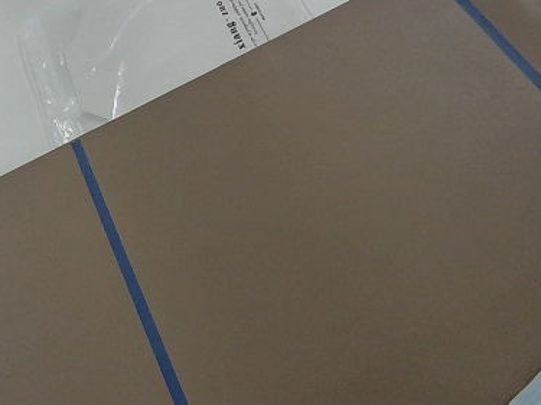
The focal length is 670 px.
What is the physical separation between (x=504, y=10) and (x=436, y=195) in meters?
0.208

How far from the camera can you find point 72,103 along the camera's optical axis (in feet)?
2.622

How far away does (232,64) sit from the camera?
665 millimetres

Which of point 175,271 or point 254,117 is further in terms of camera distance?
point 254,117

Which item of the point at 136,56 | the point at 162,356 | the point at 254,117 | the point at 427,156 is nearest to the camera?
the point at 162,356

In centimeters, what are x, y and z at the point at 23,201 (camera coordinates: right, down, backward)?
(-23.6, -0.1, -63.0)

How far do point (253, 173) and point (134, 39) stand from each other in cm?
32.2

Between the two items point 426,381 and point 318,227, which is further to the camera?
point 318,227

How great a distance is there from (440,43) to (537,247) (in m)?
0.214

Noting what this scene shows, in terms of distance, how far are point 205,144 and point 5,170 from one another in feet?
0.948

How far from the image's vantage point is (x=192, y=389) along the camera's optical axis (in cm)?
53.6

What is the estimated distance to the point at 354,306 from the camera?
54.7 centimetres

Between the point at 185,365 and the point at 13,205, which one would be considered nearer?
the point at 185,365

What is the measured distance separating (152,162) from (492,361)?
335 mm

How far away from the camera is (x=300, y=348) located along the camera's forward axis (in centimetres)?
53.8

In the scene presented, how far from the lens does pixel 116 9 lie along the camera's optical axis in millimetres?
854

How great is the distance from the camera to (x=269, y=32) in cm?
80.2

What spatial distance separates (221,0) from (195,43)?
7.2cm

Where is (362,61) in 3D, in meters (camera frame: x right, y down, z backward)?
(0.088, -0.136, -0.646)

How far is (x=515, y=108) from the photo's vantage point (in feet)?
1.977

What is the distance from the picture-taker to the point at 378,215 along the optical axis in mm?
577

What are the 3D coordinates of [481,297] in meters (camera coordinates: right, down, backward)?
(0.162, 0.073, -0.538)

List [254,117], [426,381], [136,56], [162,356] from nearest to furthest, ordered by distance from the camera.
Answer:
[426,381] → [162,356] → [254,117] → [136,56]
